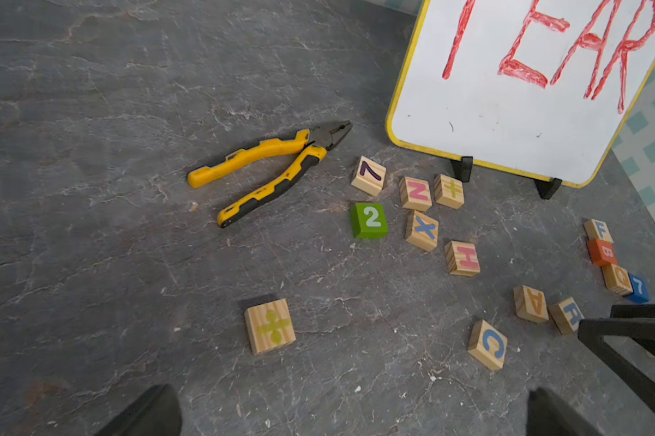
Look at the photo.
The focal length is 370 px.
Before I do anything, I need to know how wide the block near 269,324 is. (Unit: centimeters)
3.1 centimetres
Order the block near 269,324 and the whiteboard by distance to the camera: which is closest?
The block
